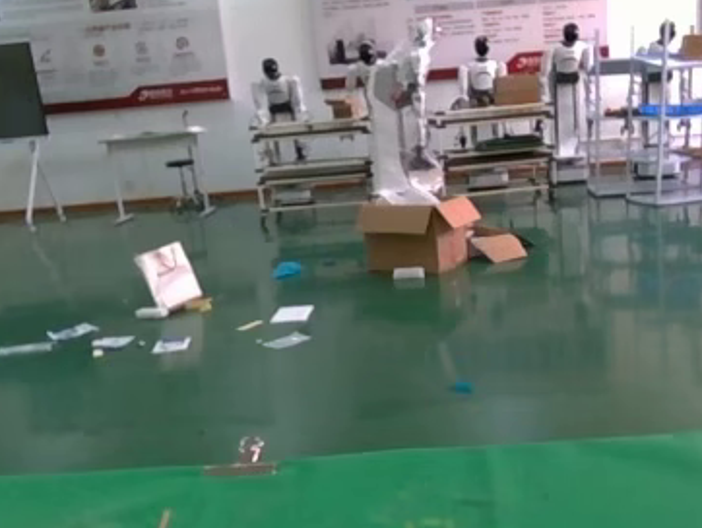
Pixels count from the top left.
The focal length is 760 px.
**Question:** Guess how far the spot at pixel (258, 342) is from the lens.
**Answer:** 12 ft

**Question:** ok so the spot at pixel (92, 164) and the spot at pixel (227, 247), which one is further away from the camera in this shot
**Answer:** the spot at pixel (92, 164)

**Question:** So how far away from us is the spot at pixel (543, 32) in this picture?
**Answer:** 22 ft

